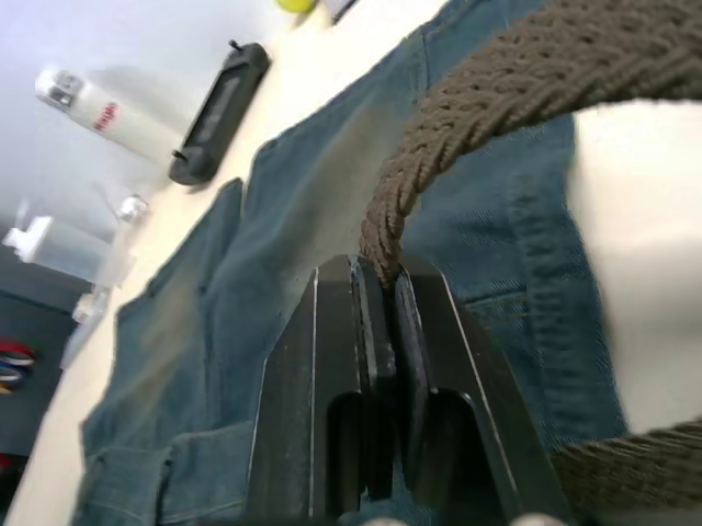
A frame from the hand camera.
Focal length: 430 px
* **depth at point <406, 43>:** 30.6 cm
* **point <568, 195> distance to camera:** 14.8 cm
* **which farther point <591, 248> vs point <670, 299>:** point <591, 248>
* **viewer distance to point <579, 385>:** 12.4 cm
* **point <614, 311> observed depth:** 12.2 cm
